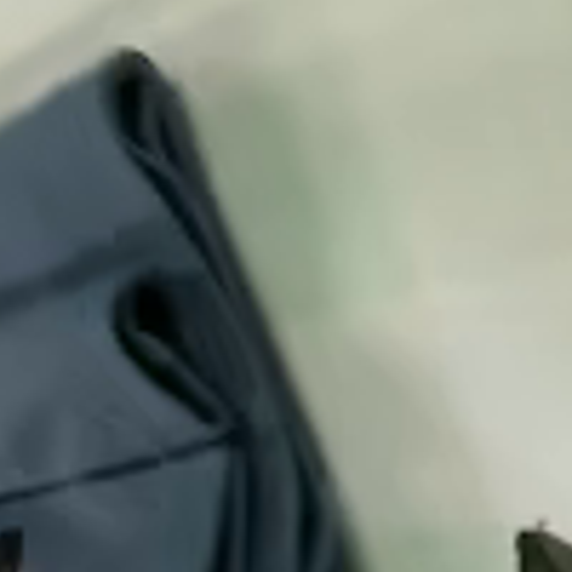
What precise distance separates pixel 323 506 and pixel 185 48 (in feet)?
0.30

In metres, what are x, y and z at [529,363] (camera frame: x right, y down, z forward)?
(0.039, 0.013, 0.213)

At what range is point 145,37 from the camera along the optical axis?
24.6 centimetres

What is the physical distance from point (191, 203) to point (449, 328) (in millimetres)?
56

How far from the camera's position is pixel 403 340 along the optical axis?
228 mm

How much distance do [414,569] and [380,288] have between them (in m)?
0.06

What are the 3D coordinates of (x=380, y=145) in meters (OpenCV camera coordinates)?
(0.016, -0.023, 0.218)

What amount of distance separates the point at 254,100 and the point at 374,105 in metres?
0.03

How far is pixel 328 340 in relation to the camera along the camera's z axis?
9.45 inches

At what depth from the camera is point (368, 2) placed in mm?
211

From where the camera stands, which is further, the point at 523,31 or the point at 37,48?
the point at 37,48

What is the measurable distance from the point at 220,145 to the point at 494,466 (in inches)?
3.00

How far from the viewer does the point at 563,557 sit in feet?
0.60

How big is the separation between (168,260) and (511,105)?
0.08 m

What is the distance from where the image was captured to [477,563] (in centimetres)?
23.5

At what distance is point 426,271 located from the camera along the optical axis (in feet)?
0.72

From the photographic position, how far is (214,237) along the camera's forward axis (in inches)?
9.72

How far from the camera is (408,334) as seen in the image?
0.746 feet

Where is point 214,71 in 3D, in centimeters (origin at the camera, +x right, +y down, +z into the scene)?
(-1.3, -3.9, 23.7)
